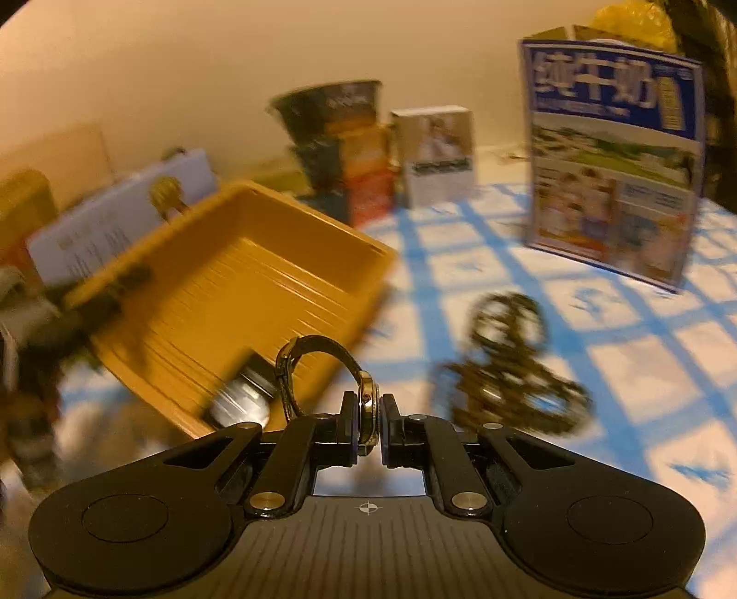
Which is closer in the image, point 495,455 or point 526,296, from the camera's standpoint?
point 495,455

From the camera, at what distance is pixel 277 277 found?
0.373 metres

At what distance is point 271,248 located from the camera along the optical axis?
38.9 centimetres

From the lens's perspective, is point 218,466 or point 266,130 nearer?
point 218,466

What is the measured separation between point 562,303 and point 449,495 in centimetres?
31.6

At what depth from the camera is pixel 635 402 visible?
197mm

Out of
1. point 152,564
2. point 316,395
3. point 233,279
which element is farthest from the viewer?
point 233,279

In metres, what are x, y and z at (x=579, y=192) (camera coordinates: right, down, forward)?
(0.250, -0.149, 0.331)

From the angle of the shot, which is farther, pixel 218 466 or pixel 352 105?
pixel 352 105

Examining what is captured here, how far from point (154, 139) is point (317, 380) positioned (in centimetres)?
132.4

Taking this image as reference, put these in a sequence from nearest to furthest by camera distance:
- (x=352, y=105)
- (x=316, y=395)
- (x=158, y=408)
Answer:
(x=158, y=408)
(x=316, y=395)
(x=352, y=105)

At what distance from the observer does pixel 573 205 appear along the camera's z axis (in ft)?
1.133

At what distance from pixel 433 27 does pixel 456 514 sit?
125.9 centimetres

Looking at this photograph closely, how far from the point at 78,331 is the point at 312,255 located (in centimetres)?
26.1

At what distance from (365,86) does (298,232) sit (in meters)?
0.307

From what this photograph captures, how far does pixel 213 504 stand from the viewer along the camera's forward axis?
52mm

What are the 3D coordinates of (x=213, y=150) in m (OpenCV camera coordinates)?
(-0.558, -0.610, 1.059)

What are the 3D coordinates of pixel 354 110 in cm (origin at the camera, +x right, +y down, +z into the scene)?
(-2.1, -33.4, 48.3)

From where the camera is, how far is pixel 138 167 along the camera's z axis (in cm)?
106.3

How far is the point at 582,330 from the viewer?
273 mm

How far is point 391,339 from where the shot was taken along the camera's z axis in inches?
12.33

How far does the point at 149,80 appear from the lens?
0.861 m

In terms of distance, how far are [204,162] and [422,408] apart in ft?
1.303
